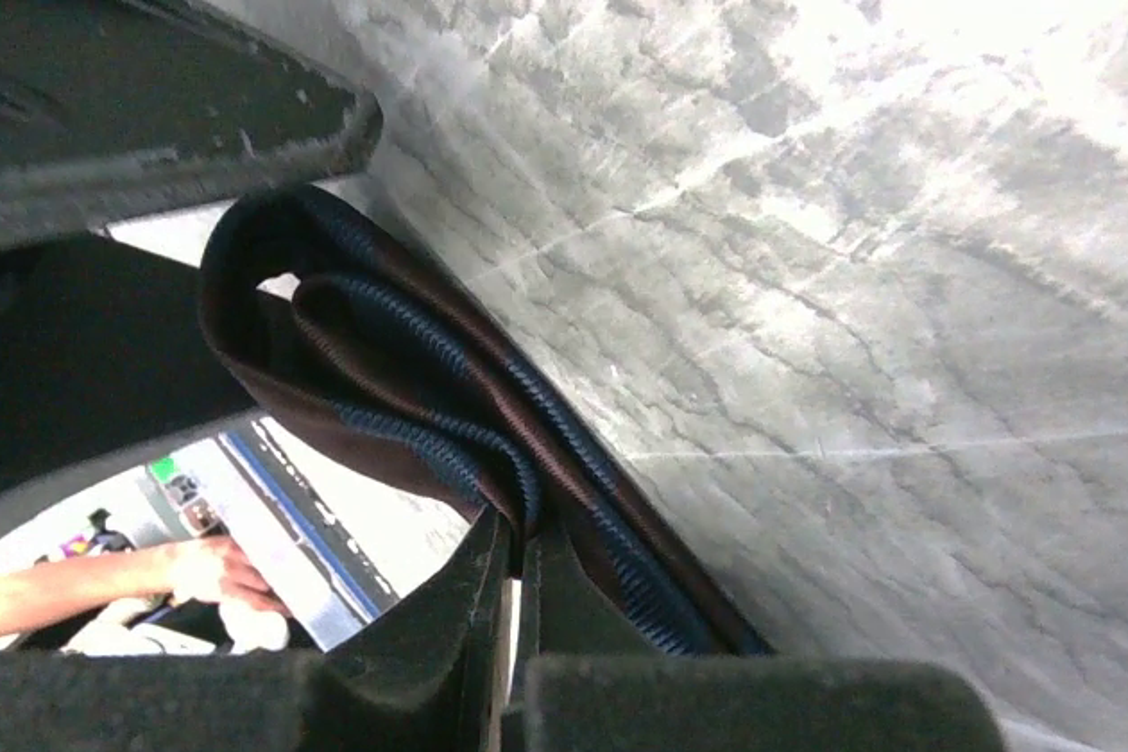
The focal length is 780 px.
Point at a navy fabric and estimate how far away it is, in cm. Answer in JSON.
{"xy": [378, 362], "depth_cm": 13.5}
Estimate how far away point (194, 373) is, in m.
0.161
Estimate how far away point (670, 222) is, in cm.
8.7
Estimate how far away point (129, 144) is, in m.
0.090
